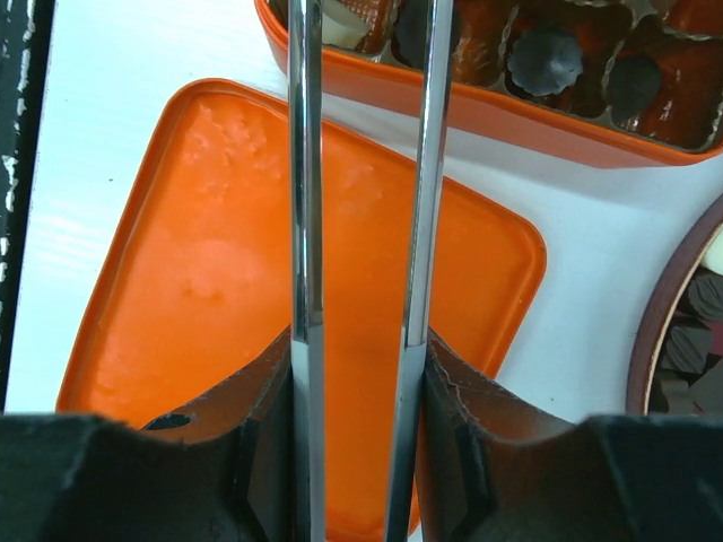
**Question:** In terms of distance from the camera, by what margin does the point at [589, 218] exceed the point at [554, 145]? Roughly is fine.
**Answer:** Approximately 3 cm.

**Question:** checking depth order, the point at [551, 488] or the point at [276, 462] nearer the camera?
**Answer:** The point at [551, 488], it seems.

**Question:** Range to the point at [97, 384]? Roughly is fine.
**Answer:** The depth is 23 cm.

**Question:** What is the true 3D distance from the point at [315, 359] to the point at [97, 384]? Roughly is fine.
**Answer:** They're about 17 cm apart.

